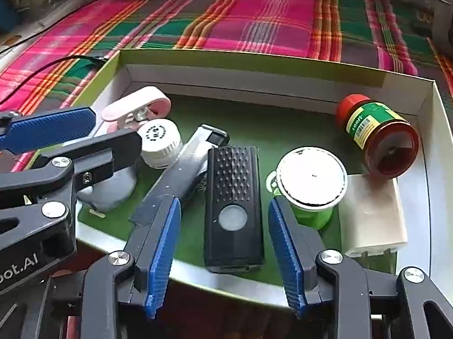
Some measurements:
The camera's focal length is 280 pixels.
If the arm must stay on the far side of the round white lid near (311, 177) from the red-lidded brown jar, which side of the round white lid should it be on, left or right?
Options: right | left
-> left
Rotate the picture so its left edge becomes the top. Is the black remote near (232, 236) now below or above the red-lidded brown jar?
Options: above | below
-> above
Suppose the round white lid gets nudged to the left in the picture; would it end up more centred?
Options: no | yes
-> yes
